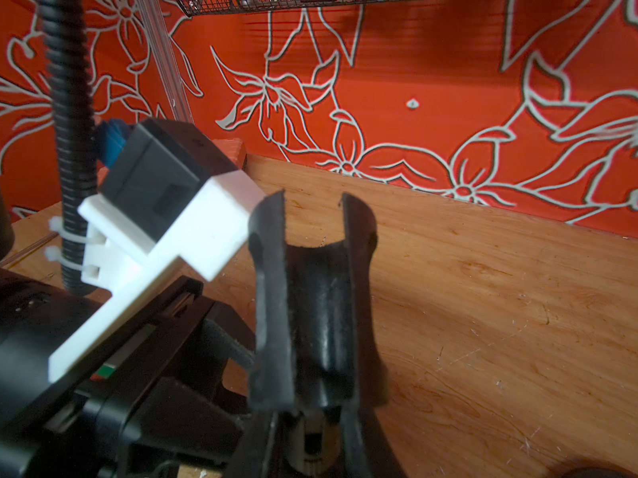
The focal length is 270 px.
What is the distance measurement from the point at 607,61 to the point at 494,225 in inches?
8.73

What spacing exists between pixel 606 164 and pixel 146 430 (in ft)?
1.89

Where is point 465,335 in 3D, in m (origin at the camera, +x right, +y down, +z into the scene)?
(0.155, 0.095, 0.289)

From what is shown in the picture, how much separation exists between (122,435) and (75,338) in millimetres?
38

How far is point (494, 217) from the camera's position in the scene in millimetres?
440

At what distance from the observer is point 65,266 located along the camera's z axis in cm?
11.8

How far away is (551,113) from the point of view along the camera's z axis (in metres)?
0.39

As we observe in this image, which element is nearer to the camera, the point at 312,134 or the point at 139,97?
the point at 312,134

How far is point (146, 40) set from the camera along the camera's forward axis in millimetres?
643

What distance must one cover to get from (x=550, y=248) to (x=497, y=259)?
8.4 centimetres

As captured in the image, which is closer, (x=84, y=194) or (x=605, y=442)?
(x=84, y=194)

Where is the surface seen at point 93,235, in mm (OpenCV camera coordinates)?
(-92, -1, 107)

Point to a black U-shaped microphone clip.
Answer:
(320, 314)

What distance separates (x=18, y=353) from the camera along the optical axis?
10.5 cm

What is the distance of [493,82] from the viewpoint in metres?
0.40

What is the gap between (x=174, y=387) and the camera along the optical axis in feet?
0.35

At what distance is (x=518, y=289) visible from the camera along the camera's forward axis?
0.33m
